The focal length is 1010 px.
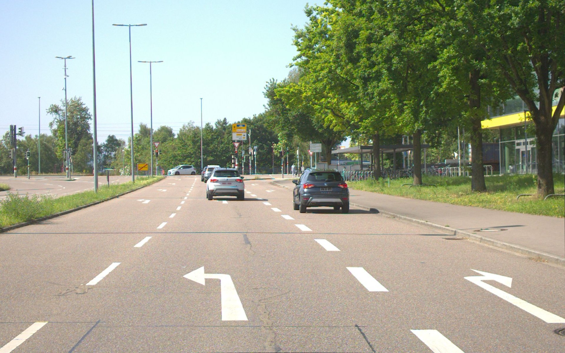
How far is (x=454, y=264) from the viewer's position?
1586 centimetres

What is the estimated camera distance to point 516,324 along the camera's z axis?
977 cm

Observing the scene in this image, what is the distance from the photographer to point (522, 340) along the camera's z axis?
350 inches

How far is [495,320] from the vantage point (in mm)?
9962

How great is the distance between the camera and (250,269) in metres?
14.5

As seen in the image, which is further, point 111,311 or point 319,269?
point 319,269

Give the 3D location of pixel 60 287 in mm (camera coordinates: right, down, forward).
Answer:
(-2707, 1396, 12393)

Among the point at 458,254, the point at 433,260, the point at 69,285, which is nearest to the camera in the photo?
the point at 69,285

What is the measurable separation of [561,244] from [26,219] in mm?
13639

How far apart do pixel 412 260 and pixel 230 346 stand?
27.6 ft

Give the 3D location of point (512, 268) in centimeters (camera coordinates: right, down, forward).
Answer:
(351, 144, 1529)

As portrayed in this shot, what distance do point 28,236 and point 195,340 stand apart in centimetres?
1320

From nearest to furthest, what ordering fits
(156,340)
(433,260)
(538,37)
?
(156,340) < (433,260) < (538,37)

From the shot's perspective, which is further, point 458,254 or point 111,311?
point 458,254

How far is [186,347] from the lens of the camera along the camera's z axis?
27.3 ft

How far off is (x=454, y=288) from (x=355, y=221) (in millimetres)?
15188

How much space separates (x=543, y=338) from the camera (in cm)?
907

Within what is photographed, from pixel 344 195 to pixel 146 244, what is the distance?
15.8m

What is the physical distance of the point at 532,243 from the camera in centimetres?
1891

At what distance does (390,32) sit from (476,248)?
24.6m

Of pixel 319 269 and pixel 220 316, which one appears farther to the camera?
pixel 319 269

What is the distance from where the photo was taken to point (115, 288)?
1211cm

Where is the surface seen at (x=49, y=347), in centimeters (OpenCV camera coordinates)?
(-192, 144, 835)
